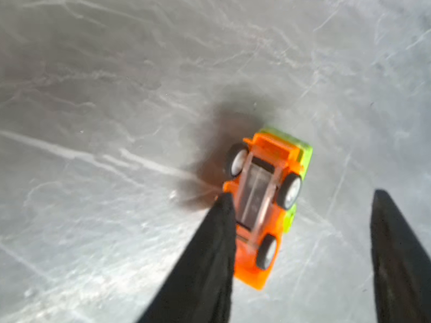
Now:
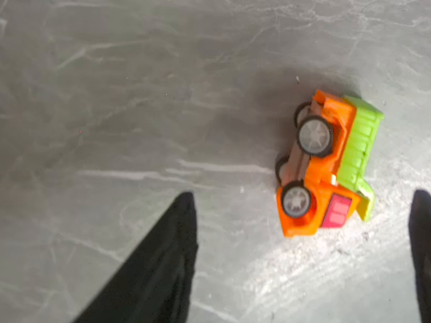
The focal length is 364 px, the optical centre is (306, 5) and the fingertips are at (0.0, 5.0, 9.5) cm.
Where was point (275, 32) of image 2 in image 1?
[251, 58]
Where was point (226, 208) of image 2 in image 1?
[149, 210]
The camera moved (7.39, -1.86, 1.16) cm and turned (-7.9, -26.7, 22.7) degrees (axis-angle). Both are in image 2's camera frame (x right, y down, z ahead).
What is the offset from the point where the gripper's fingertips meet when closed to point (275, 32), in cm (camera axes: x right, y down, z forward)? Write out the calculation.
Same point in image 1: (251, 58)
Lens distortion: small
Without the rotation = (251, 58) rotated by (7.9, 26.7, -22.7) degrees = (436, -8)
Parallax in x = 436 - 275 = 161 px
Pixels from centre = 436 - 306 = 130 px
Depth = (focal length * move right - pixels from centre * move ahead) / parallax = (364 * 7.39 - 130 * 1.16) / 161 = (2689.96 - 150.8) / 161 = 2539.16 / 161 = 15.8 cm
Right of the camera = (x - centre x) * depth / focal length = (275 - 306) * 15.8 / 364 = -1.3 cm
Down from the camera = (y - centre y) * depth / focal length = (32 - 5) * 15.8 / 364 = 1.2 cm
Offset = (right, down, depth) - fingertips = (-1.3, 1.2, 15.8) - (0.0, 5.0, 9.5) = (-1.3, -3.8, 6.3) cm
Between the fingers? no
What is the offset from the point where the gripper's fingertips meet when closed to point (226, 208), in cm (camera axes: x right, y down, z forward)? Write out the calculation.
Same point in image 1: (149, 210)
Lens distortion: small
Without the rotation = (149, 210) rotated by (7.9, 26.7, -22.7) degrees = (399, 151)
Parallax in x = 399 - 226 = 173 px
Pixels from centre = 399 - 306 = 93 px
Depth = (focal length * move right - pixels from centre * move ahead) / parallax = (364 * 7.39 - 93 * 1.16) / 173 = (2689.96 - 107.88) / 173 = 2582.08 / 173 = 14.9 cm
Right of the camera ≈ -3.2 cm
Down from the camera ≈ 7.8 cm
Offset = (right, down, depth) - fingertips = (-3.2, 7.8, 14.9) - (0.0, 5.0, 9.5) = (-3.2, 2.8, 5.4) cm
Between the fingers? no
